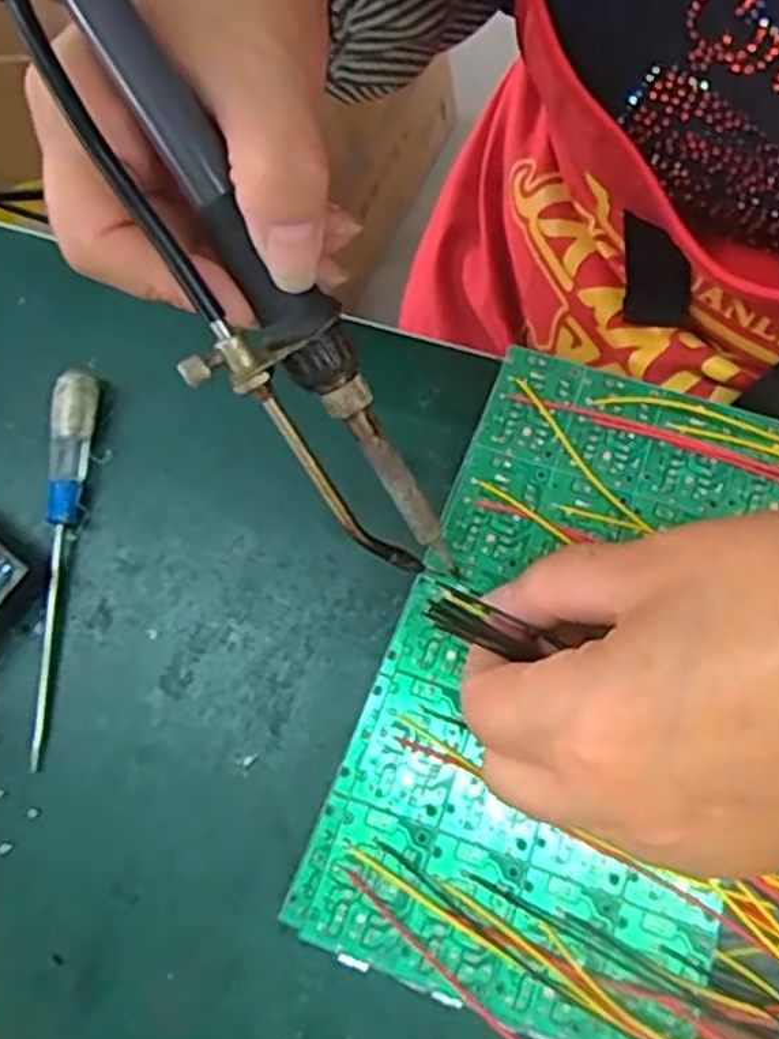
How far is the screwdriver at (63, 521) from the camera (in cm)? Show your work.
Edges: (63, 373), (40, 770)
True size across the view ≈ 13.1 cm
Apparent size = √((63 - 40)² + (770 - 373)²) = 398 px
Focal length ≈ 870 px
Distance from the camera = focal length · true size / apparent size = 870 · 13.1 / 398 = 28.6 cm
